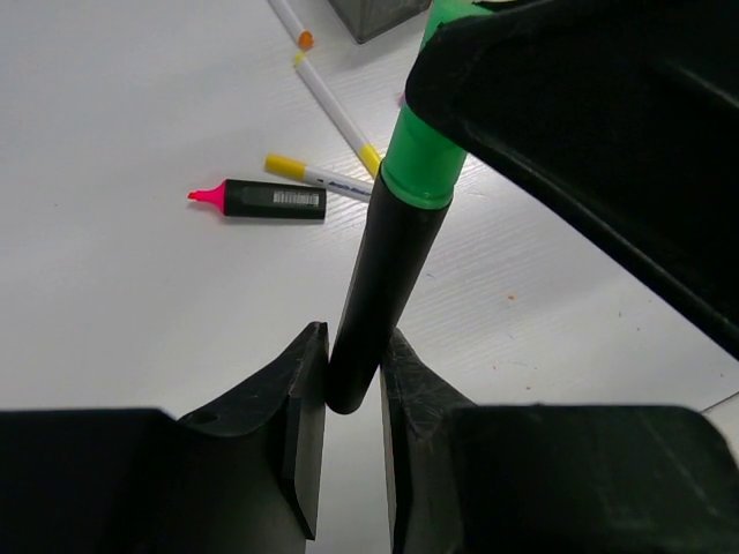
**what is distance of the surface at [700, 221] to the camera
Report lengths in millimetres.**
Its depth is about 62 mm.

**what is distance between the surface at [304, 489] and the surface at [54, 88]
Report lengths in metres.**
About 0.375 m.

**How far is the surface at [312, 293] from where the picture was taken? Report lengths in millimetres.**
The surface at [312, 293] sits about 332 mm away.

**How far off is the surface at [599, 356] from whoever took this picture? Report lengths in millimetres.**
That's 348 mm.

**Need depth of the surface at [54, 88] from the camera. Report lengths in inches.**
The camera is 13.2 in from the surface at [54, 88].

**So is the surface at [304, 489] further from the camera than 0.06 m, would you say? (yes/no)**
Yes.

